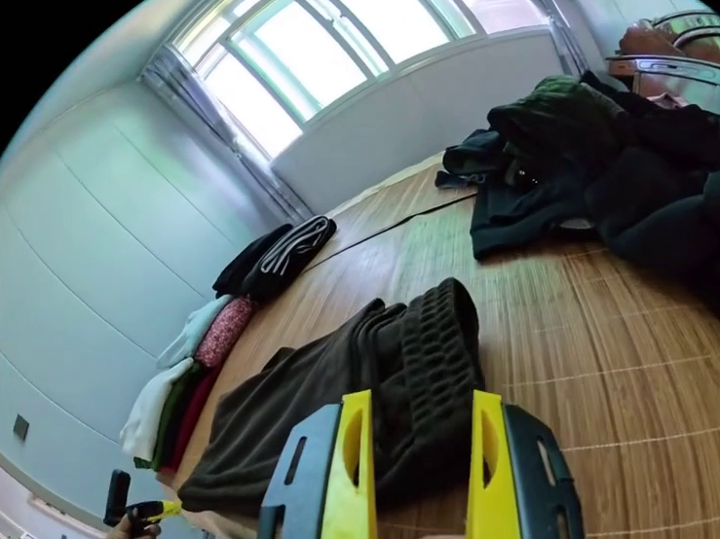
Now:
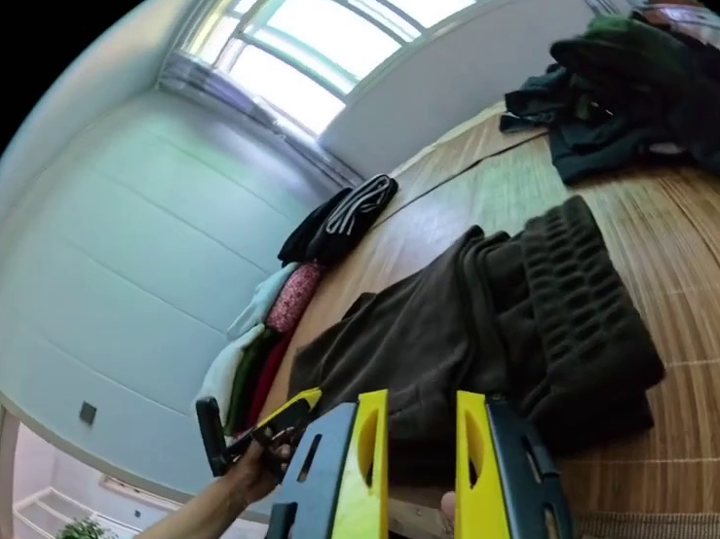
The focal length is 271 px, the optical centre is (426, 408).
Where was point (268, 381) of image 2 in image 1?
[193, 418]
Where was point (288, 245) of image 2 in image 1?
[224, 277]
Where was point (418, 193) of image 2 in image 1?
[351, 241]
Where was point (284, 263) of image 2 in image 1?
[219, 294]
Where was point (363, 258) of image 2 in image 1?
[293, 302]
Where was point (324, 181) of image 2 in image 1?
[272, 207]
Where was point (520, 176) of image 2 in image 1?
[441, 241]
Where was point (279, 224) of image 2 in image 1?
[221, 247]
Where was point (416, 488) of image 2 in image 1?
hidden
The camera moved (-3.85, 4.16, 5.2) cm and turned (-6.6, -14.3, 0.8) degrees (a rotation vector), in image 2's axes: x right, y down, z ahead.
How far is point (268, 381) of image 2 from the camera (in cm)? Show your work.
Same point in image 1: (193, 418)
Lens distortion: too large to triangulate
Estimated depth ≈ 93.0 cm
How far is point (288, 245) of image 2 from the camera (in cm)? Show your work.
Same point in image 1: (224, 277)
Lens distortion: too large to triangulate
Estimated depth ≈ 103.3 cm
